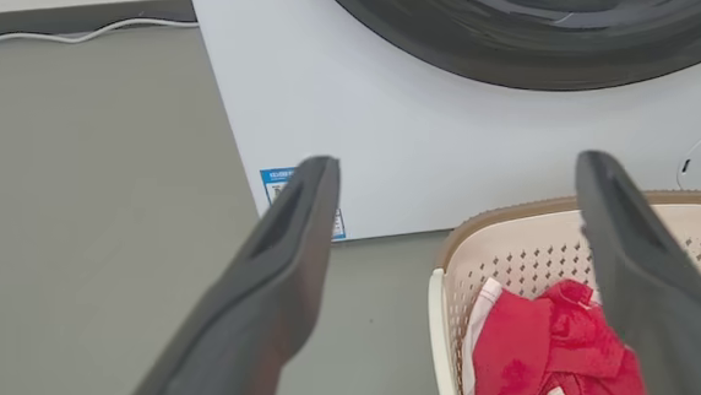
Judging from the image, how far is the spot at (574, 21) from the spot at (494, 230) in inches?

about 7.1 inches

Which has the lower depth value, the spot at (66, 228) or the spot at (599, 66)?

the spot at (599, 66)

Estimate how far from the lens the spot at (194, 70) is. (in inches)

about 35.0 inches

